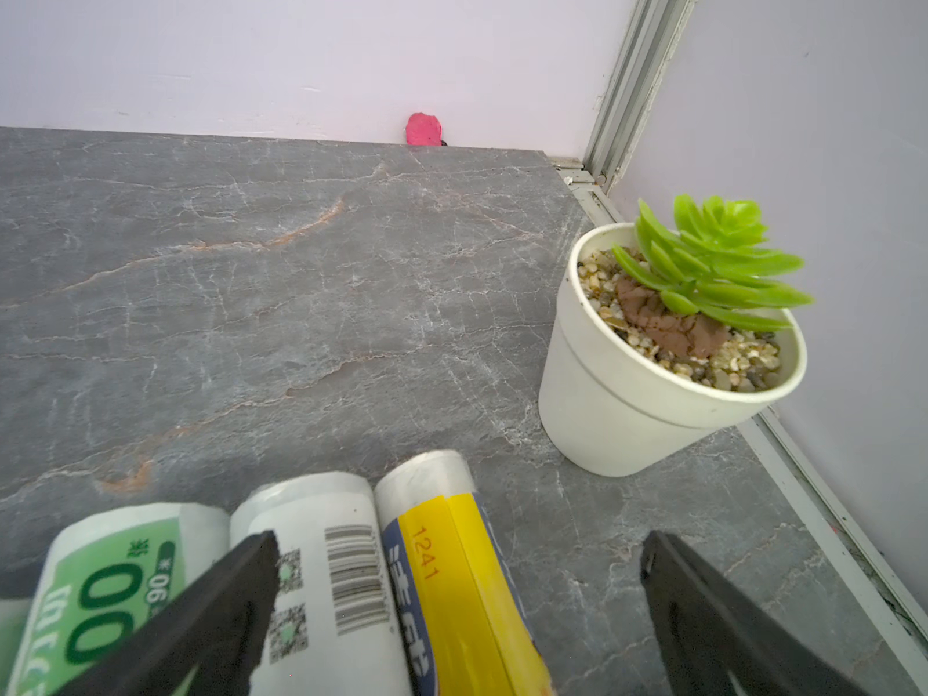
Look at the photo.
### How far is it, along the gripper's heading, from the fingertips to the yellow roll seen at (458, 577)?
1.5 centimetres

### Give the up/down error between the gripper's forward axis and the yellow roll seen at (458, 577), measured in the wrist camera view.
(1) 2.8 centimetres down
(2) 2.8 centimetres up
(1)

